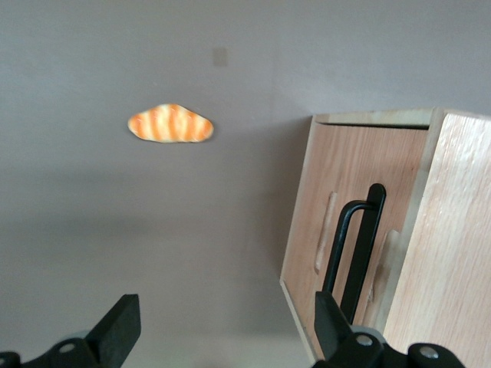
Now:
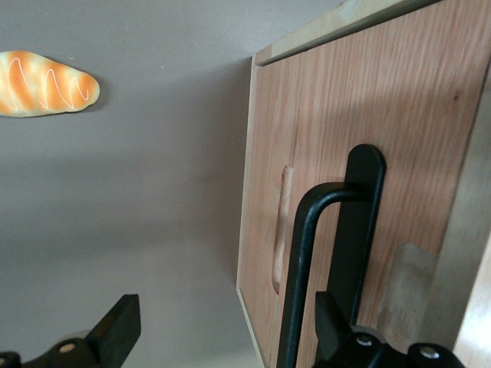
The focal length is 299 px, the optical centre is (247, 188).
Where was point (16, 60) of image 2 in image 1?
[172, 110]
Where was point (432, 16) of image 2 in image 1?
[407, 134]
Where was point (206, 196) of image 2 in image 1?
[268, 208]
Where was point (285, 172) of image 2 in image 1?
[330, 195]
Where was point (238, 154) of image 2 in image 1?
[295, 181]
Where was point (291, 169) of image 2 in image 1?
[335, 194]
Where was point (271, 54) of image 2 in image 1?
[328, 120]
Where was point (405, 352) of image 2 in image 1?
on the gripper
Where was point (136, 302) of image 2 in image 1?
on the gripper
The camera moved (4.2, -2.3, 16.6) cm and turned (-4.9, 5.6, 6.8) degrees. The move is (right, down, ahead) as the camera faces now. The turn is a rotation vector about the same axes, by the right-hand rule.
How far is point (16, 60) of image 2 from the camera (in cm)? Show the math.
Match in image 1: (172, 110)
Lens distortion: small
Without the rotation = (172, 110) rotated by (4.9, -5.6, -6.8) degrees = (127, 91)
Disparity in x = 127 - 16 = 111 px
Pixels from centre = 127 - 247 = -120 px
Depth = (focal length * move right - pixels from centre * move ahead) / disparity = (299 * 4.2 - (-120) * 16.6) / 111 = (1255.8 - (-1992)) / 111 = 3247.8 / 111 = 29.3 cm
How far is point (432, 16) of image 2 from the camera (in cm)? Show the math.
Match in image 1: (407, 134)
Lens distortion: small
Without the rotation = (407, 134) rotated by (4.9, -5.6, -6.8) degrees = (365, 94)
Disparity in y = 94 - 16 = 78 px
Pixels from centre = 94 - 188 = -94 px
Depth = (focal length * move down - pixels from centre * move ahead) / disparity = (299 * (-2.3) - (-94) * 16.6) / 78 = (-687.7 - (-1560.4)) / 78 = 872.7 / 78 = 11.2 cm
